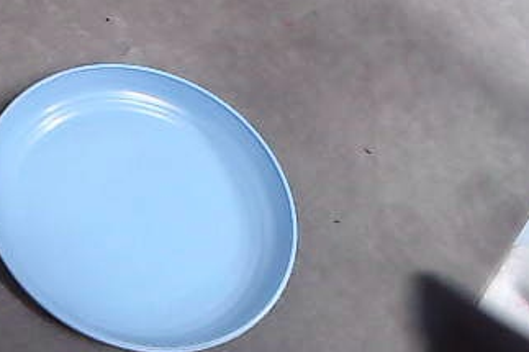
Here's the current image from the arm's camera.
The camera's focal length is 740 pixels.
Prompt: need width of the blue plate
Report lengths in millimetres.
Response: approximately 199 millimetres

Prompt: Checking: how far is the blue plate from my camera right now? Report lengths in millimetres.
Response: approximately 469 millimetres

